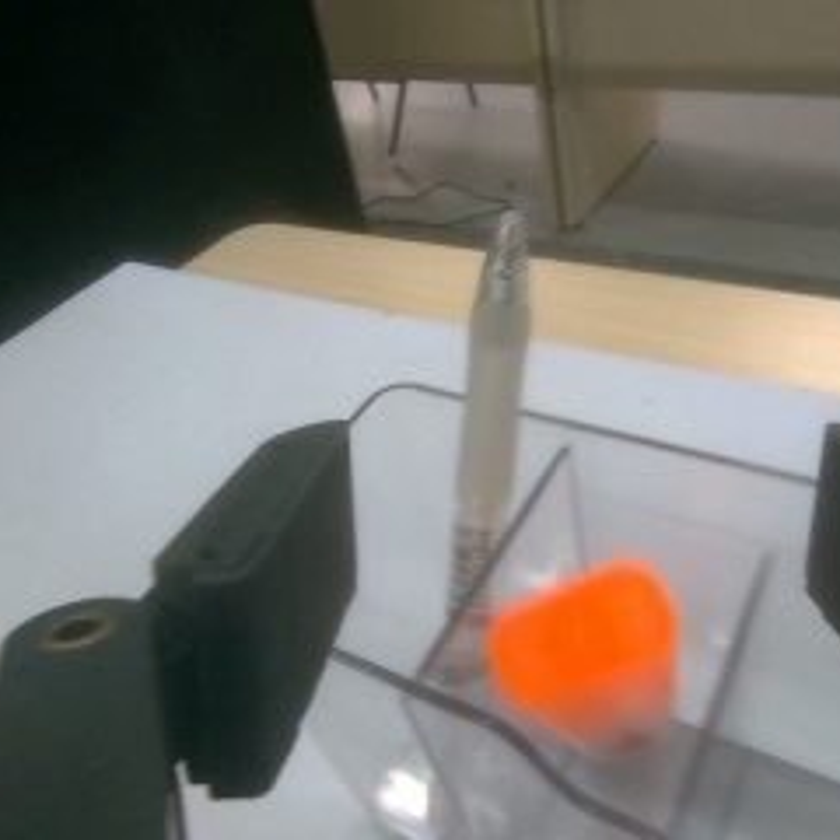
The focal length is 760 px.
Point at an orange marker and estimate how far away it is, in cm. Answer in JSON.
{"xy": [582, 638], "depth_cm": 11.6}
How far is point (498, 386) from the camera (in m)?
0.14
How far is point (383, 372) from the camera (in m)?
0.34
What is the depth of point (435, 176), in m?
2.15
